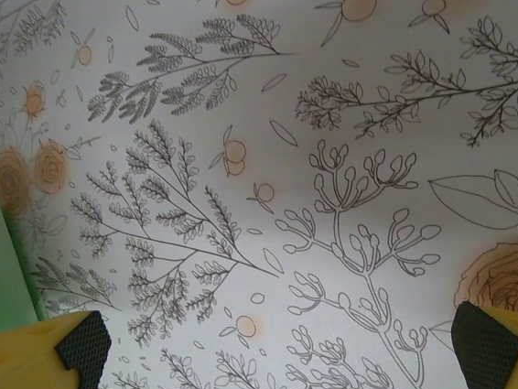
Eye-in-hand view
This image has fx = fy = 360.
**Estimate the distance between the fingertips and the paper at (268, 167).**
5.9 centimetres.

